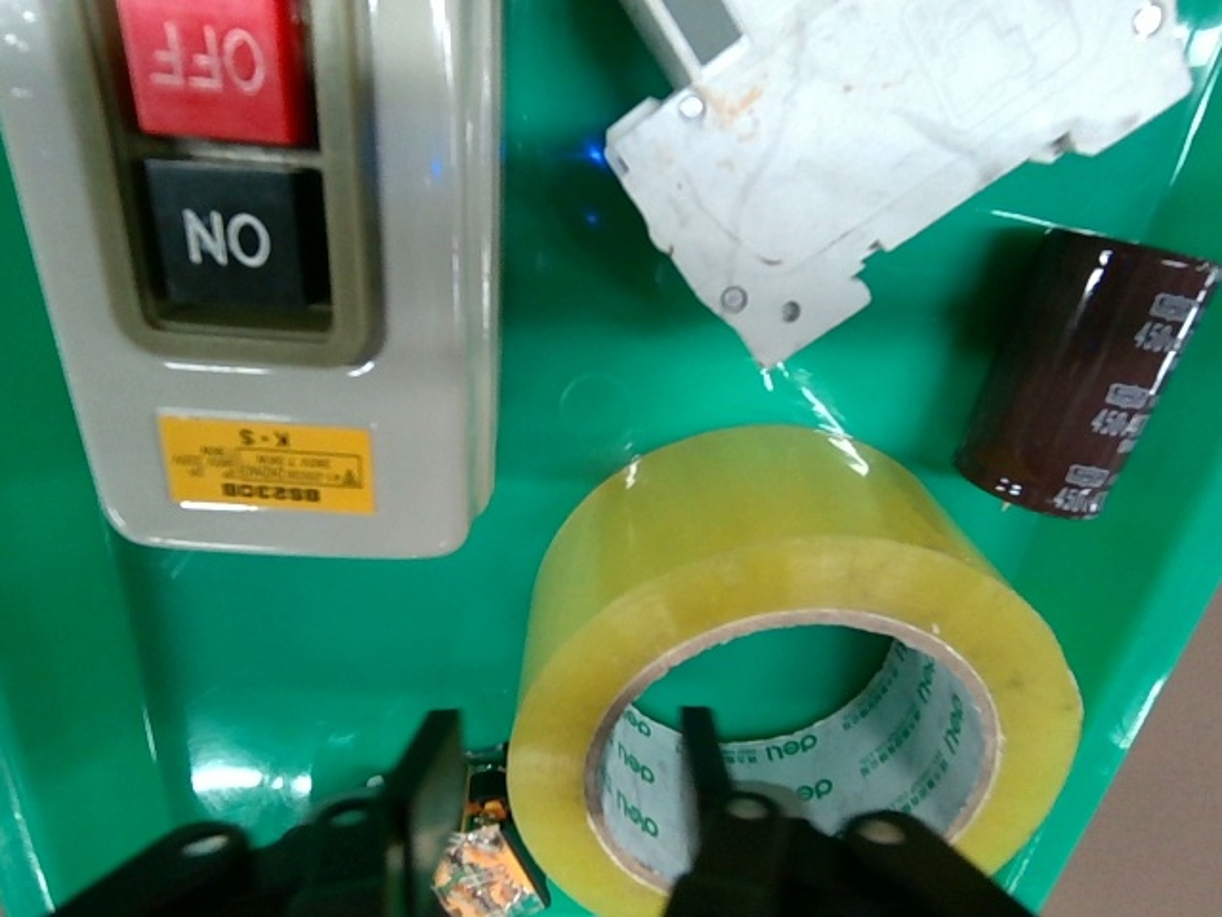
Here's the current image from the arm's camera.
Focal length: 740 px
If the dark cylindrical capacitor were mistakenly moved to exactly where the white breaker is, would it shift to the left or right?
(A) right (B) left
-> B
Using only one horizontal arrow key, which one, right or left, walks a crosshair from the dark cylindrical capacitor onto the white breaker?
(A) right (B) left
-> B
Compared with the white breaker, does the dark cylindrical capacitor have more room between it and the photo's top edge?
(A) yes (B) no
-> A
For the slowest grab of the grey switch box near (289, 268), should the gripper parked at the right or left edge of the picture be used?
(A) right (B) left
-> A
